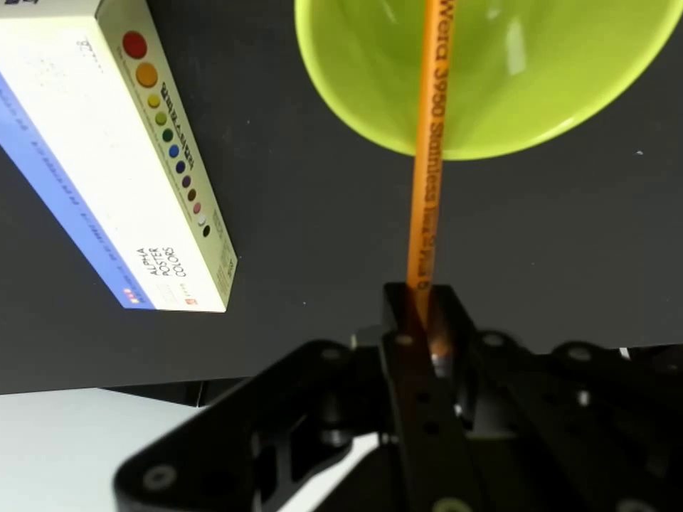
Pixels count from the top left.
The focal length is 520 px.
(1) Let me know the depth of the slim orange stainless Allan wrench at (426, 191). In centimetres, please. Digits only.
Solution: 14.6
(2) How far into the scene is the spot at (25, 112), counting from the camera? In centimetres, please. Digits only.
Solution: 21.7
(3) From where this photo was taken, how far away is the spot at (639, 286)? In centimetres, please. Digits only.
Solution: 37.0
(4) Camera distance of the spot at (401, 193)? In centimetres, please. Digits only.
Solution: 30.7
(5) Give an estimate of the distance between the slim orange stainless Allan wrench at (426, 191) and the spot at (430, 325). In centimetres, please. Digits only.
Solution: 4.3
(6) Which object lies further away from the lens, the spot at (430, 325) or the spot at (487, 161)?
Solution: spot at (487, 161)
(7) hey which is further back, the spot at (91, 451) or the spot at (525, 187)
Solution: spot at (91, 451)
